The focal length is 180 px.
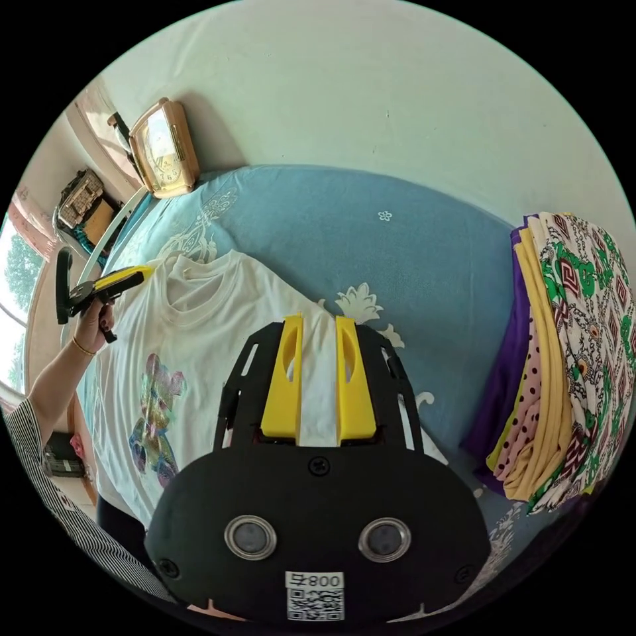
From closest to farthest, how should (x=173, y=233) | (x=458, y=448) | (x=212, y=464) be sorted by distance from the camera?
1. (x=212, y=464)
2. (x=458, y=448)
3. (x=173, y=233)

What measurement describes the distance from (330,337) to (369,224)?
0.623 feet

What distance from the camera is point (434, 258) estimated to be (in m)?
0.230

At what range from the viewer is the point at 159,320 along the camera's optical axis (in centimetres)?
27.9

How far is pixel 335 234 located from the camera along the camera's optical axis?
0.883 feet

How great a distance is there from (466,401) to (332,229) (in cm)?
31.0

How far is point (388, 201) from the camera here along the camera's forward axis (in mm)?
274

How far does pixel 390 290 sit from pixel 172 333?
359 mm

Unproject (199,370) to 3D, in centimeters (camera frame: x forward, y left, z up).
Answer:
(23.6, 17.9, -7.3)

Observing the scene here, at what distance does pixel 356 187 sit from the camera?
0.972 feet

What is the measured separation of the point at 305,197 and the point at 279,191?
69 millimetres

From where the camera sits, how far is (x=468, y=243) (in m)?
0.227

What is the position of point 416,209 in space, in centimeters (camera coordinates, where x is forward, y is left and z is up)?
(26.0, -16.8, 19.4)

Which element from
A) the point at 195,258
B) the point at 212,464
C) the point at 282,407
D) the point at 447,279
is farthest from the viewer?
the point at 195,258

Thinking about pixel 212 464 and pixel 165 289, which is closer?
pixel 212 464

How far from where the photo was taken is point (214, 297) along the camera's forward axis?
10.40 inches

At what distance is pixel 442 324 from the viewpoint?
0.204 meters

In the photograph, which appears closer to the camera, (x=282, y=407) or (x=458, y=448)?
(x=282, y=407)

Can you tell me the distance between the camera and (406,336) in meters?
0.209

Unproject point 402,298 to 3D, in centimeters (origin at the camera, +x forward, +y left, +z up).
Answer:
(22.3, -10.7, 3.0)

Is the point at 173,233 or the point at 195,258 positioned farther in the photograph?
the point at 173,233

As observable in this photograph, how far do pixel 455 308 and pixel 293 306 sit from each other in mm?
216

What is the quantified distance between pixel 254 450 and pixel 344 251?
0.260m
